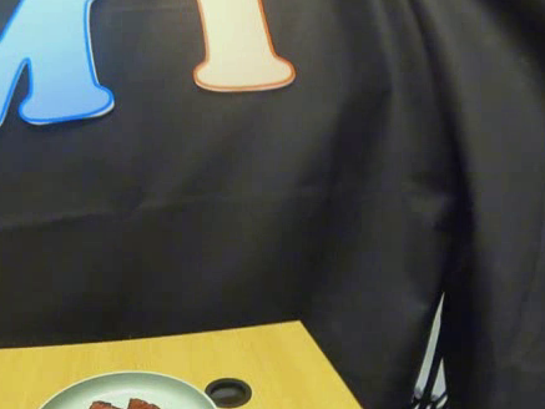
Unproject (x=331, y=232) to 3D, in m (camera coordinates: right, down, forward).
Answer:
(0.101, 0.051, 0.683)

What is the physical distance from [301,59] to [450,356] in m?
0.636

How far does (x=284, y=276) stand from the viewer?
2.214 feet

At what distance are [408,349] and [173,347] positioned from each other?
1.449ft

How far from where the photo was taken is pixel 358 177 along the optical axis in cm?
67.9

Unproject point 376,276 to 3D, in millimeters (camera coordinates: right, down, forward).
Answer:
(184, 131, 677)

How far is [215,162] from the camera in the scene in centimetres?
61.9

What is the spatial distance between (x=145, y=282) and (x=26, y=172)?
0.905 feet

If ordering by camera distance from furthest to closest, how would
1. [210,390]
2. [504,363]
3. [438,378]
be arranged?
[438,378]
[504,363]
[210,390]

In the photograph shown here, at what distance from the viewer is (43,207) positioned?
1.766ft

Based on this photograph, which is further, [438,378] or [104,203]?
[438,378]

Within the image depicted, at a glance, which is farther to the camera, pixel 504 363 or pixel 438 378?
pixel 438 378

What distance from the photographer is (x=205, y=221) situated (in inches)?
24.62

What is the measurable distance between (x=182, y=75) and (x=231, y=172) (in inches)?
7.52

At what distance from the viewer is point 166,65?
580 mm

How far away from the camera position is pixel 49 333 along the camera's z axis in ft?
1.835

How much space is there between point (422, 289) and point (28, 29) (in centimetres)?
81.1

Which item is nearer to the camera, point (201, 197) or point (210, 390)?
point (210, 390)

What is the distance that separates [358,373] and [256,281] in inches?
11.21

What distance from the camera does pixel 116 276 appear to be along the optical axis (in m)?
0.590

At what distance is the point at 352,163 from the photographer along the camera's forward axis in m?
0.678

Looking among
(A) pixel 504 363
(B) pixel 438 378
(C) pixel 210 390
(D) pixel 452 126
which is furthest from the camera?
(B) pixel 438 378

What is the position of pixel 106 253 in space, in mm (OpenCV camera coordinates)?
(-256, 83, 582)
